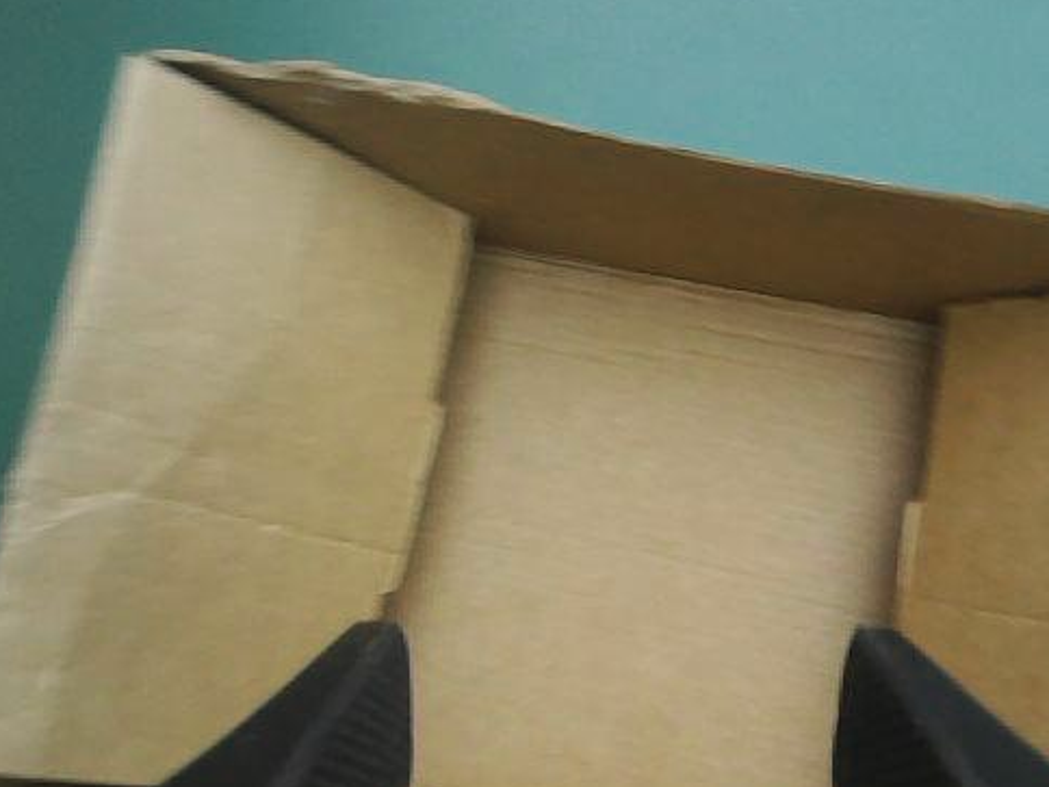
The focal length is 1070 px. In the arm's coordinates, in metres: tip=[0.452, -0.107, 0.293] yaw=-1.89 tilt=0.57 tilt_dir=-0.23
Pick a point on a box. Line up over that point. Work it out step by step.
Box: at (631, 417)
Where the gripper would land: (655, 666)
Offset right in the image: about -0.009 m
Offset up in the image: about 0.080 m
Image right, in the arm's axes = (cos(yaw), sin(yaw)) = (cos(-1.89), sin(-1.89)) = (-0.314, -0.949)
Image up, in the arm's axes = (-sin(yaw), cos(yaw)) = (0.949, -0.314)
Move = offset right * image right + offset up * image up = -0.009 * (-0.314, -0.949) + 0.080 * (0.949, -0.314) = (0.079, -0.017) m
New position = tip + move = (0.452, -0.107) + (0.079, -0.017) = (0.531, -0.124) m
Length of the move = sqrt(0.079^2 + (-0.017)^2) = 0.081 m
Already lined up (within 0.02 m)? 0.081 >= 0.02, so no
